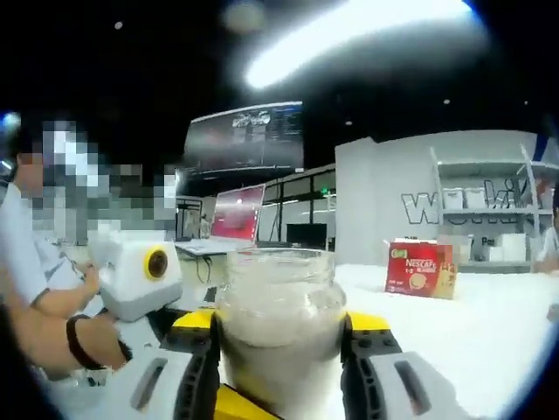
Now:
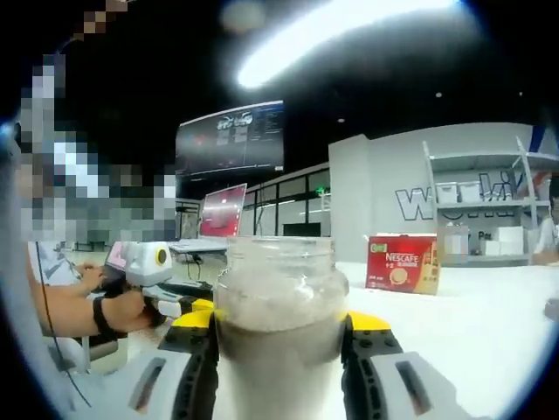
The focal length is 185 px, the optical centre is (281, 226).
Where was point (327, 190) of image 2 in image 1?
[332, 191]
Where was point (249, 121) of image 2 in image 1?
[266, 120]
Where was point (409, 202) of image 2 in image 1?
[414, 206]
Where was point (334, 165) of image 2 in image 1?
[340, 167]
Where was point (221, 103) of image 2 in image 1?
[229, 101]
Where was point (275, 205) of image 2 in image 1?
[279, 204]
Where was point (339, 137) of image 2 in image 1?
[345, 140]
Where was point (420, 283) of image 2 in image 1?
[437, 288]
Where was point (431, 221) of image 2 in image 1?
[437, 226]
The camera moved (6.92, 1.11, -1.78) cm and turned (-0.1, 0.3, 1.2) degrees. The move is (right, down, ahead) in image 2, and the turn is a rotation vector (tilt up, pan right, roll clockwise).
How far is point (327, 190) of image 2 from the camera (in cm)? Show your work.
Same point in image 1: (332, 191)
Lens distortion: small
With the camera's turn undone = (332, 191) rotated by (0.1, -0.3, -1.2) degrees = (330, 190)
Disparity in x = 330 - 327 = 3 px, too small to triangulate
Depth by eye ≈ 376.6 cm
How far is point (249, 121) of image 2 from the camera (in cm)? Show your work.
Same point in image 1: (266, 120)
Lens distortion: too large to triangulate
Depth by eye ≈ 72.8 cm
